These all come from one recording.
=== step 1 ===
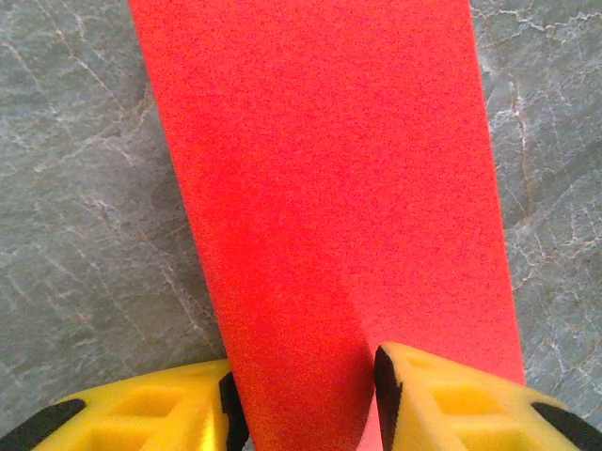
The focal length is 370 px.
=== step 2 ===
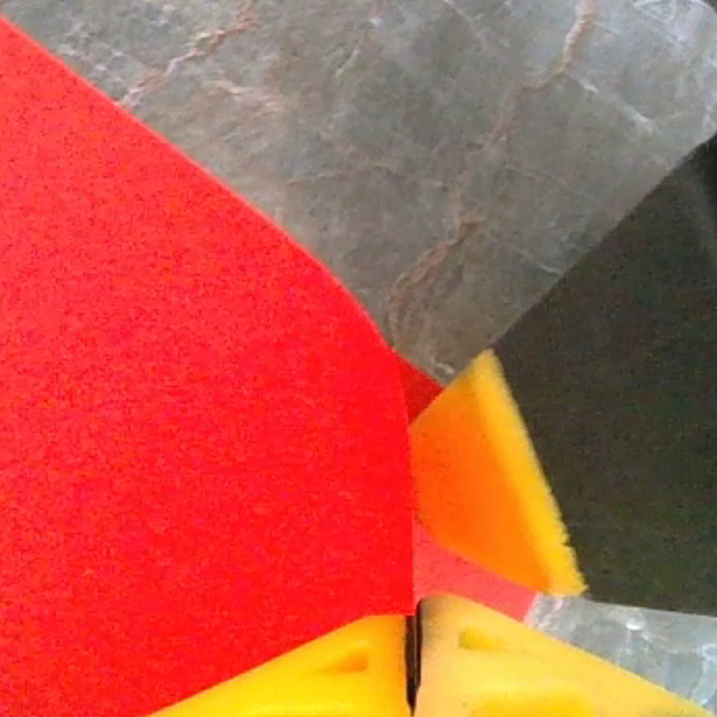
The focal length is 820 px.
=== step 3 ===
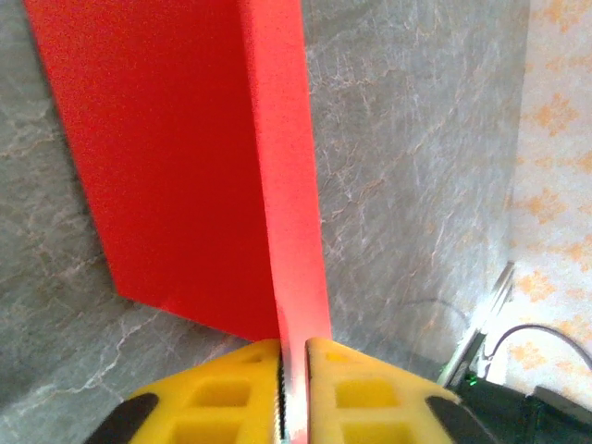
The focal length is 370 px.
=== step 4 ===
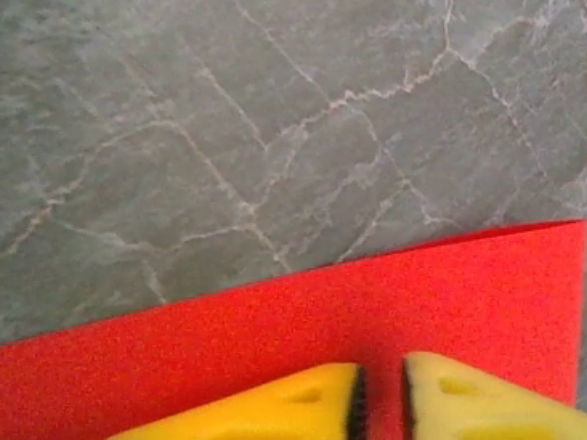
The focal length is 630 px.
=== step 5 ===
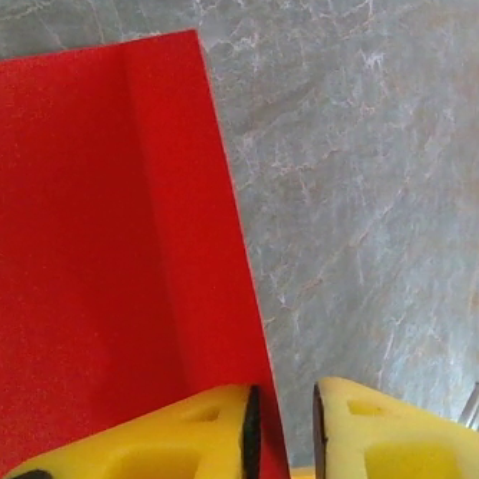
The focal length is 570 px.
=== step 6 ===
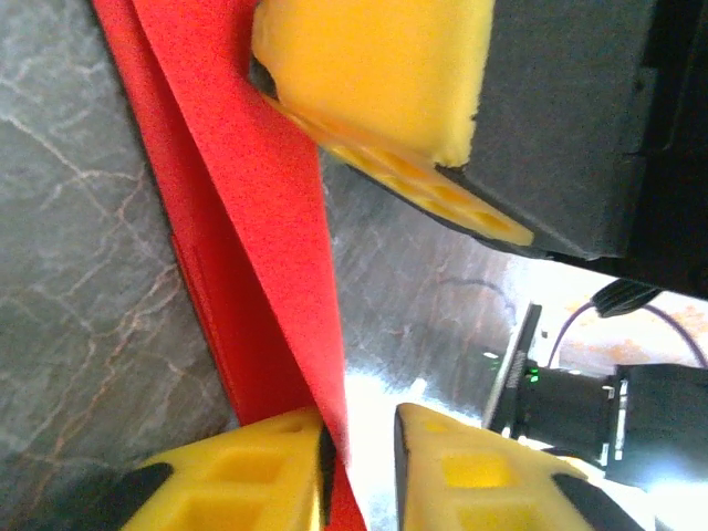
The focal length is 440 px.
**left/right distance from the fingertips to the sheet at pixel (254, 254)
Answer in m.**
left: 0.017

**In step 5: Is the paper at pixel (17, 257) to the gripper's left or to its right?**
left

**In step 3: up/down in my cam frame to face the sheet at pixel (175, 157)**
up

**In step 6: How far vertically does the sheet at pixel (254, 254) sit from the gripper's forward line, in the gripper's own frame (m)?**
up: 0.041

